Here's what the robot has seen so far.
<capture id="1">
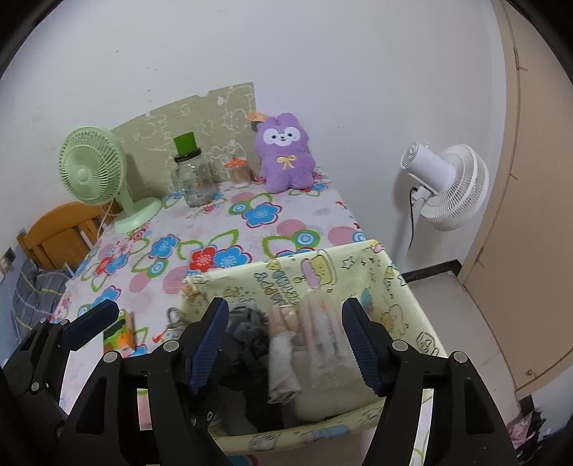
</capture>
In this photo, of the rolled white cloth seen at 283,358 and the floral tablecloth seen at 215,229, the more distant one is the floral tablecloth.
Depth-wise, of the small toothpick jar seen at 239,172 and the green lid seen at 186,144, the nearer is the green lid.
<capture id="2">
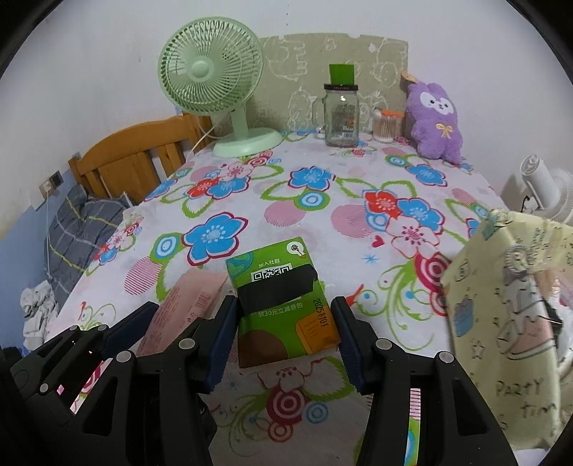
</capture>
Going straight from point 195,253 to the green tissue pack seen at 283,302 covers 0.170 m.
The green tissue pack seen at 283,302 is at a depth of 0.110 m.
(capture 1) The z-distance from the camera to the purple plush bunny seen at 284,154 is 0.487 m.
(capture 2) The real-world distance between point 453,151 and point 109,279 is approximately 0.668 m.
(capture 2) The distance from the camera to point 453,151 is 0.345 m.
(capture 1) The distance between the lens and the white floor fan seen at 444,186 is 0.492 m.
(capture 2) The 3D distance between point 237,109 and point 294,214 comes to 0.328 m.
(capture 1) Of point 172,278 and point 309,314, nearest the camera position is point 309,314.
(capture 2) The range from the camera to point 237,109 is 0.422 m.
